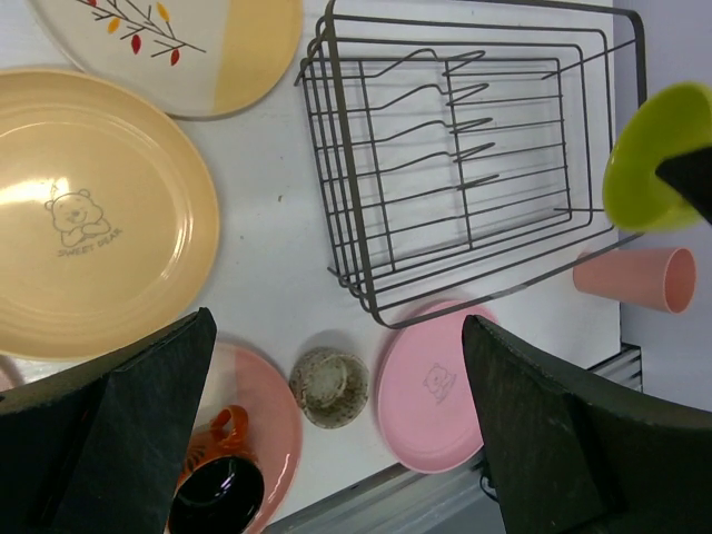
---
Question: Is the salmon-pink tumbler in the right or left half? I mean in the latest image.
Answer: Right

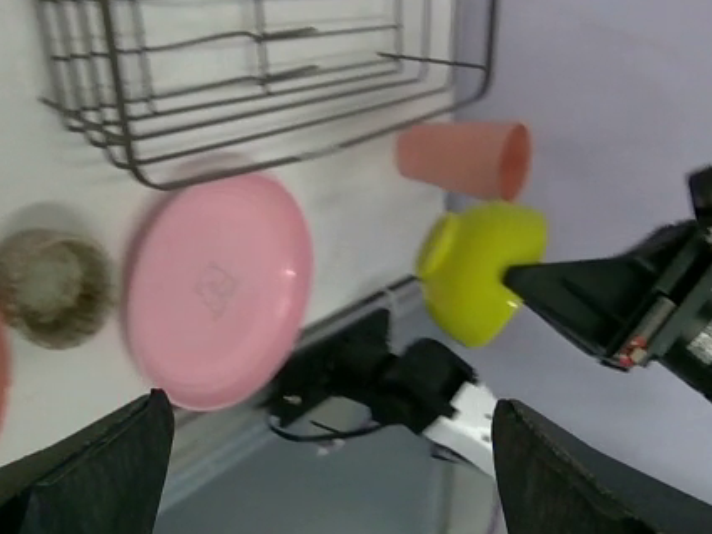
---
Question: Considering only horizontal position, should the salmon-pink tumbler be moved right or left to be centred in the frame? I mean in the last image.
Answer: Left

